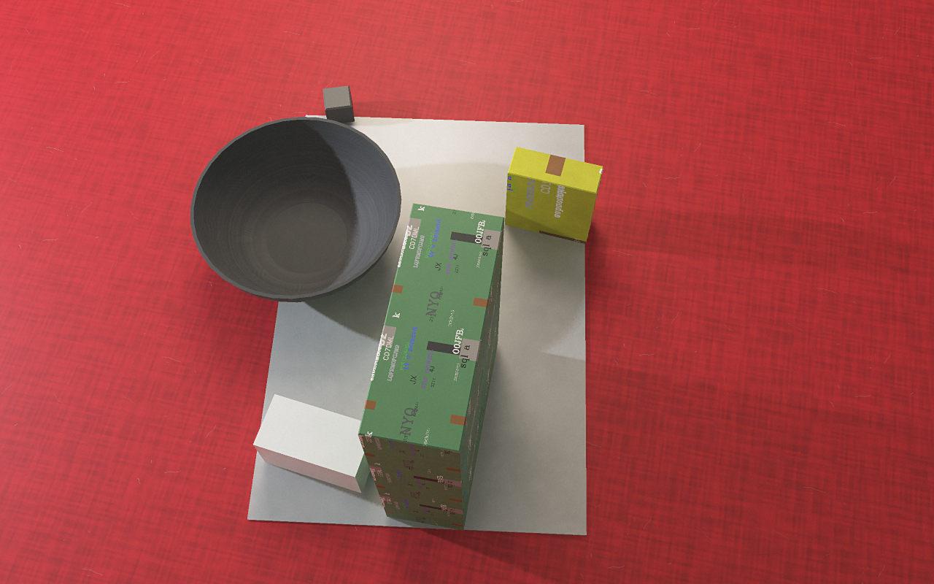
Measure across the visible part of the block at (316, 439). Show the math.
Actual size ≈ 5.4 cm
Edge pixels: (306, 474), (326, 410)
Apparent size = √((326 − 306)² + (474 − 410)²) = 67 px
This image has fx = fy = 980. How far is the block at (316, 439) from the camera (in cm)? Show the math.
Distance = focal length × actual size ÷ apparent size = 980 × 5.4 ÷ 67 = 79.0 cm
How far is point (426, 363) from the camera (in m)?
0.59
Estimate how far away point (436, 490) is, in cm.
66.1
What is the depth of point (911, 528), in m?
0.76
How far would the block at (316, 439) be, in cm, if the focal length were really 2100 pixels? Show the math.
Distance = focal length × actual size ÷ apparent size = 2100 × 5.4 ÷ 67 = 169.3 cm
